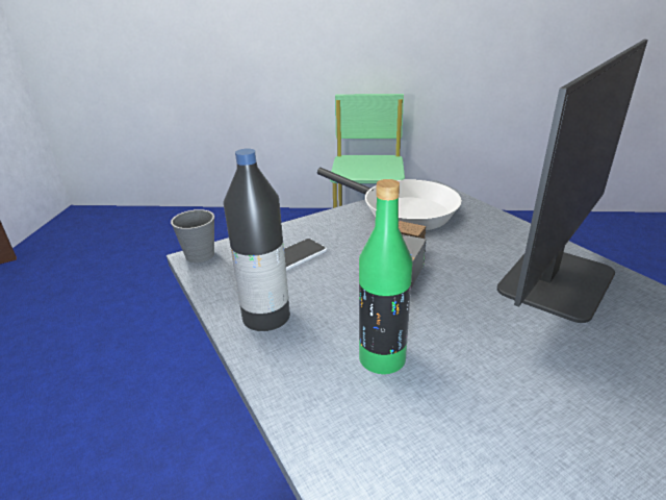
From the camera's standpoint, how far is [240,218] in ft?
2.316

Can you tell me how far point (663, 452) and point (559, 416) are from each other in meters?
0.122

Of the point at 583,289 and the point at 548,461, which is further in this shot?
the point at 583,289

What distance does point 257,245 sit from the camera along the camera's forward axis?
0.730 meters

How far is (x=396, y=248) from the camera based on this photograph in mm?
625

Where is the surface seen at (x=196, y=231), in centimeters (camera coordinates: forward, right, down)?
(97.3, -28.6, -3.8)

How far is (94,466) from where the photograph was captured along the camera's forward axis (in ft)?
5.432

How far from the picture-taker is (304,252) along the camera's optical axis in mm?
1031

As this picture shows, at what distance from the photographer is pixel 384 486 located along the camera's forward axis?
56.2 centimetres

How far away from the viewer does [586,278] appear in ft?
2.984

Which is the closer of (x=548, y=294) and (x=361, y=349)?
(x=361, y=349)

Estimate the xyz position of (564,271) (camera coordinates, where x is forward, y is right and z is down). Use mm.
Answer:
(934, 465, 43)

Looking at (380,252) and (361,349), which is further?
(361,349)

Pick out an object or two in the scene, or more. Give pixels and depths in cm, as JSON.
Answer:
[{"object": "monitor", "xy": [574, 191], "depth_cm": 76.4}, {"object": "pan", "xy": [410, 199], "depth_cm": 126.7}, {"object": "cup", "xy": [196, 238], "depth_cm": 98.2}, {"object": "bottle", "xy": [256, 246], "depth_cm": 73.0}]

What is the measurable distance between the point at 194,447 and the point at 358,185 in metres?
1.165

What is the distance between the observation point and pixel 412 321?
82.9 centimetres

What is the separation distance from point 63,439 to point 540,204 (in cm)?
189.1

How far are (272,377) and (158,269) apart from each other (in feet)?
7.433
